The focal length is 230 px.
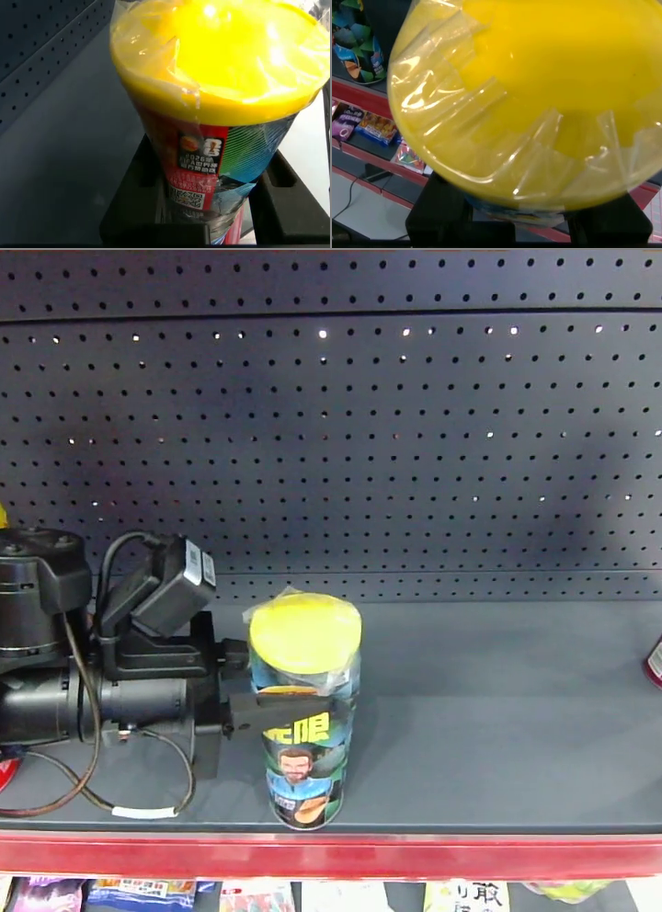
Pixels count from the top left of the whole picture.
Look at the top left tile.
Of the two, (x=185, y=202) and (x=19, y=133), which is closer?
(x=185, y=202)

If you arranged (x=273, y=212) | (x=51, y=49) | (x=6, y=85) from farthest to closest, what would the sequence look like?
(x=51, y=49), (x=6, y=85), (x=273, y=212)

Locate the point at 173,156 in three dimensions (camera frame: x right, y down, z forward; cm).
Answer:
(0.2, 0.9, 6.5)

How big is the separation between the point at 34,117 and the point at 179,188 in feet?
1.01

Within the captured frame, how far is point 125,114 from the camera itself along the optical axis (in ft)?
1.05

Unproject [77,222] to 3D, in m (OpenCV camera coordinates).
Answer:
(-0.087, 0.099, 0.235)

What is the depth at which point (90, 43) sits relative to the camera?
0.43 meters

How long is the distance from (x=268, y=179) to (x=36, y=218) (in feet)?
0.80

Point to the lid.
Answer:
[221,56]

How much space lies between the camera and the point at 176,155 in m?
0.06

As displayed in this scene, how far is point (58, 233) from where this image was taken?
0.23 m

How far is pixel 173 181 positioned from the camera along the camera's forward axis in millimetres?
75

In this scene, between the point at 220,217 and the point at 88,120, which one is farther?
the point at 88,120

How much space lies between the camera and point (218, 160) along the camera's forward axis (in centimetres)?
5.9

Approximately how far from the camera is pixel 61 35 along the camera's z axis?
0.37 meters

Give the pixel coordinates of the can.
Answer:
(231, 162)

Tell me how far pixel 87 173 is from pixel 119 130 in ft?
0.22

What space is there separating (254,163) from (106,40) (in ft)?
1.40

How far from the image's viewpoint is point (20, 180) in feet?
0.87
